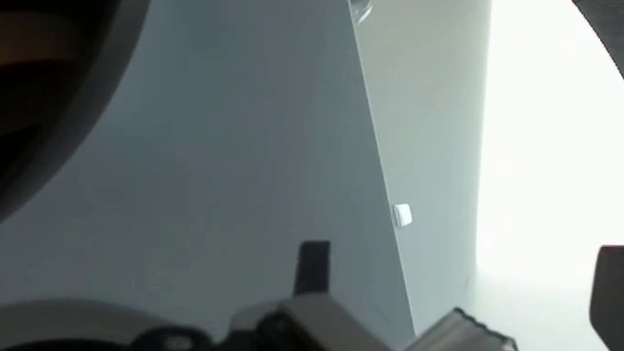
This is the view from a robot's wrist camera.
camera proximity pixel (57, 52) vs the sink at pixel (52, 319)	Pixel (57, 52).
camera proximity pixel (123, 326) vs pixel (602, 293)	Pixel (602, 293).
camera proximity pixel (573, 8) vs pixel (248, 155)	Pixel (248, 155).
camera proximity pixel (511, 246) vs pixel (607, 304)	Pixel (607, 304).
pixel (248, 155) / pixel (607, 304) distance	105 mm.
